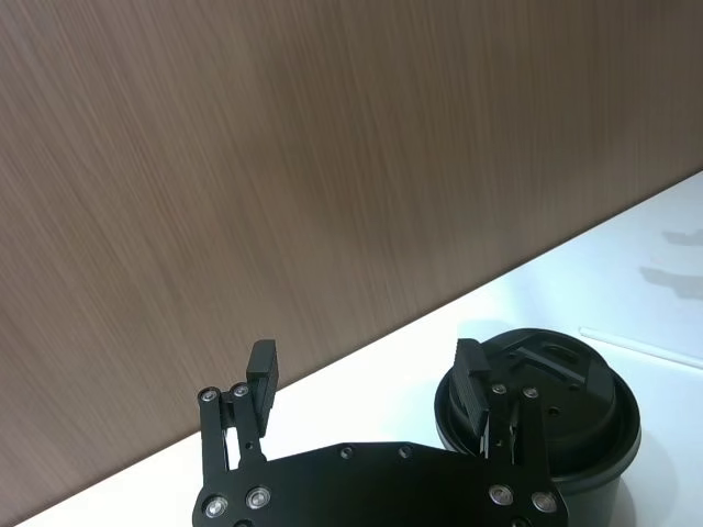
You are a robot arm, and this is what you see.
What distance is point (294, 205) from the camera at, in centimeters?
36.8 centimeters
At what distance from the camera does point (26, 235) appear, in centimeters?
29.2 centimeters
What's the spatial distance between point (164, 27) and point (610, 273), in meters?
0.459 meters
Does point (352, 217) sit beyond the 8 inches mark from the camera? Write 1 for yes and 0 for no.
1
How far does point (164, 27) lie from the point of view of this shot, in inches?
11.4 inches
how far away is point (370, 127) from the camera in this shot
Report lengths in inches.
14.8 inches
